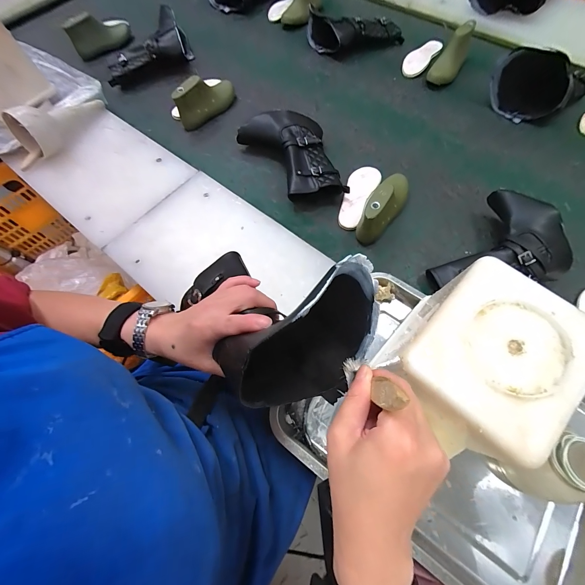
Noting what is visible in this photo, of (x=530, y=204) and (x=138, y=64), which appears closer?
(x=530, y=204)

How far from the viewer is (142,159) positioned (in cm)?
59.9

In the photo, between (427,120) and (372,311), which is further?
(427,120)

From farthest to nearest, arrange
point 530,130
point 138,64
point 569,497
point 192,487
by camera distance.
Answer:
1. point 138,64
2. point 530,130
3. point 569,497
4. point 192,487

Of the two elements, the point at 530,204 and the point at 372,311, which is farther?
the point at 530,204

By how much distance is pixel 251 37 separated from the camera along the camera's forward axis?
84.3 cm

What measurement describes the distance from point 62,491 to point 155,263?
398mm

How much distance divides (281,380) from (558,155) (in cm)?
79.0

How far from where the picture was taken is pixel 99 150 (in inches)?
24.17

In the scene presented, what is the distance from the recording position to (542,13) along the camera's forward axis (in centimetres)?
80.3

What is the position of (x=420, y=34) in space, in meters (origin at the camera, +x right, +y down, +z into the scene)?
(0.361, -0.727, 0.786)

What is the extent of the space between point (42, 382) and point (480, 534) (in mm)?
465

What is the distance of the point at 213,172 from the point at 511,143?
0.69 meters

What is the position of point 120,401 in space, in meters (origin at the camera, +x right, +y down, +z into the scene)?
(-0.126, 0.080, 0.205)

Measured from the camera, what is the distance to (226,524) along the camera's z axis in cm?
28.2

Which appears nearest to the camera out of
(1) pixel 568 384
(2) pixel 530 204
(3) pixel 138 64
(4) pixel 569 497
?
(1) pixel 568 384

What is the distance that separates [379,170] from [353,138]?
0.366 ft

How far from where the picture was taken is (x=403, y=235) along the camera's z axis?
0.56 m

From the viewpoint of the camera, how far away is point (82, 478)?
163mm

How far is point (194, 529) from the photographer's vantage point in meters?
0.18

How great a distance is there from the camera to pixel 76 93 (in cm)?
65.3

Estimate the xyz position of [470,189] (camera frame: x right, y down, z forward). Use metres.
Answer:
(0.380, -0.221, 0.596)

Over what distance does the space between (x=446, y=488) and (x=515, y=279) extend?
0.883 feet
